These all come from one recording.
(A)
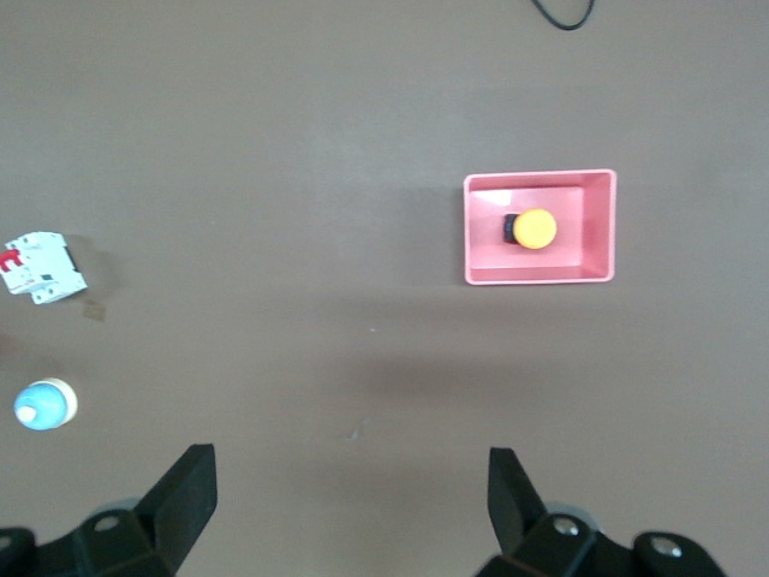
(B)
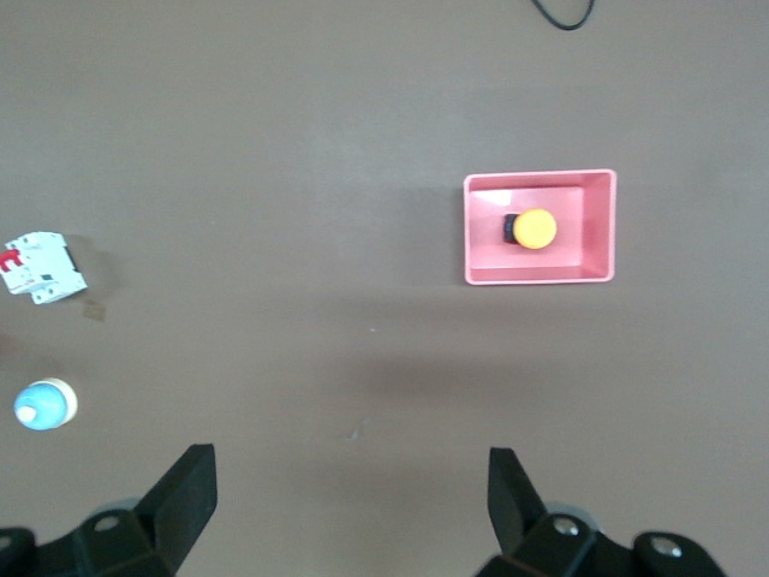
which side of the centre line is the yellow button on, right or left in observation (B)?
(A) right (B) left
(A) right
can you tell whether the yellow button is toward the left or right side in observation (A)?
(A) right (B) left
(A) right
